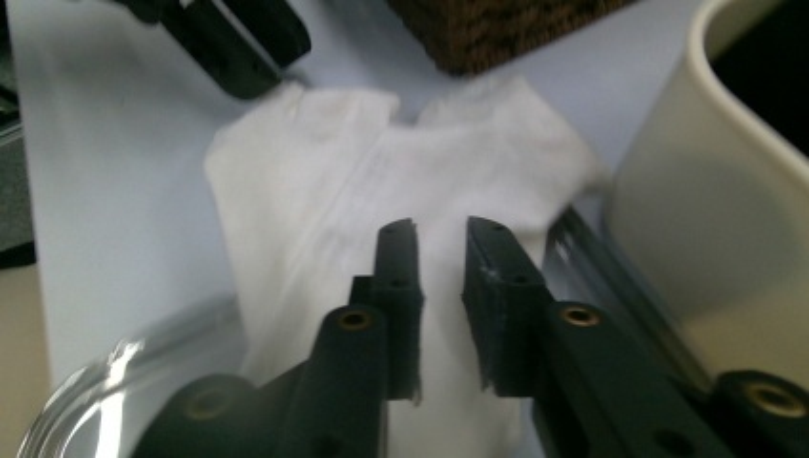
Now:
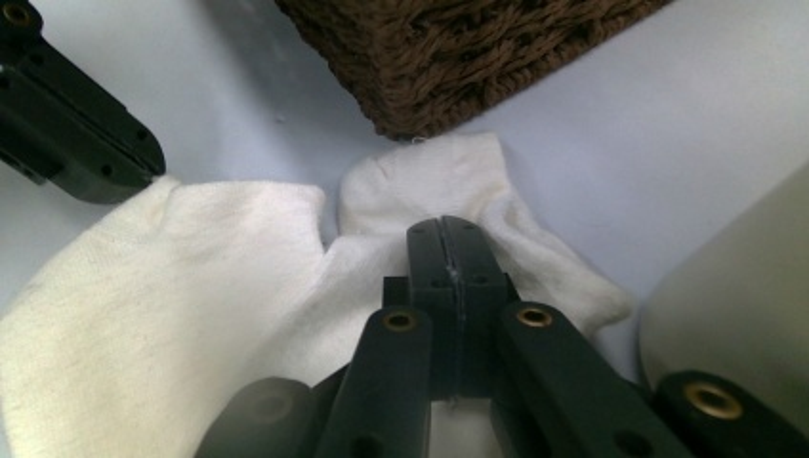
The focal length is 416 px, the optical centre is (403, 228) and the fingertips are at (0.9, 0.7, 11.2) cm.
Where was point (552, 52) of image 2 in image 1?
[566, 19]
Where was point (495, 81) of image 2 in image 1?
[523, 36]
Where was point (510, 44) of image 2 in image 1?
[536, 10]
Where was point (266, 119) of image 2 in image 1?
[354, 56]
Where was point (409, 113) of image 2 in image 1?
[462, 53]
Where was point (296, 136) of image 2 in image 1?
[377, 69]
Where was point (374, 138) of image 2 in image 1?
[435, 74]
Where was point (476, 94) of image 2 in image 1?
[508, 45]
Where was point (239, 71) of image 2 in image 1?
[334, 22]
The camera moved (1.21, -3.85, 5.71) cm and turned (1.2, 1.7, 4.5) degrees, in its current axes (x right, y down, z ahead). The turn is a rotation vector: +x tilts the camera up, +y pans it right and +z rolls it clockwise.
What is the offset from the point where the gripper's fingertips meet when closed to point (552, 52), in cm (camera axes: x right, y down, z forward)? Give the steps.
Match in image 1: (566, 19)
Lens distortion: small
Corrected for the turn = (566, 19) rotated by (-1.2, -1.7, -4.5) degrees = (534, 21)
Shift in y = 21 - 52 = -31 px
Pixels from centre = 21 - 228 = -207 px
Depth = (focal length · move down - pixels from centre · move ahead) / shift = (416 · (-3.85) - (-207) · 5.71) / (-31) = (-1601.6 - (-1181.97)) / (-31) = -419.63 / (-31) = 13.5 cm
Right of the camera = (x - centre x) · depth / focal length = (552 - 403) · 13.5 / 416 = 4.8 cm
Down from the camera = (y - centre y) · depth / focal length = (52 - 228) · 13.5 / 416 = -5.7 cm
From the fingertips = (right, down, depth) - fingertips = (4.8, -5.7, 13.5) - (0.9, 0.7, 11.2) = (3.9, -6.4, 2.3) cm
Is that point where the fingertips would close? no
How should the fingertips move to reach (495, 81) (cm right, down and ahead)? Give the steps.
Match in image 1: (523, 36)
Lens distortion: small
Corrected for the turn = (523, 36) rotated by (-1.2, -1.7, -4.5) degrees = (494, 40)
Shift in y = 40 - 81 = -41 px
Pixels from centre = 40 - 228 = -188 px
Depth = (focal length · move down - pixels from centre · move ahead) / shift = (416 · (-3.85) - (-188) · 5.71) / (-41) = (-1601.6 - (-1073.48)) / (-41) = -528.12 / (-41) = 12.9 cm
Right of the camera = (x - centre x) · depth / focal length = (495 - 403) · 12.9 / 416 = 2.9 cm
Down from the camera = (y - centre y) · depth / focal length = (81 - 228) · 12.9 / 416 = -4.6 cm
From the fingertips = (right, down, depth) - fingertips = (2.9, -4.6, 12.9) - (0.9, 0.7, 11.2) = (2.0, -5.3, 1.7) cm
Is that point where the fingertips would close? no
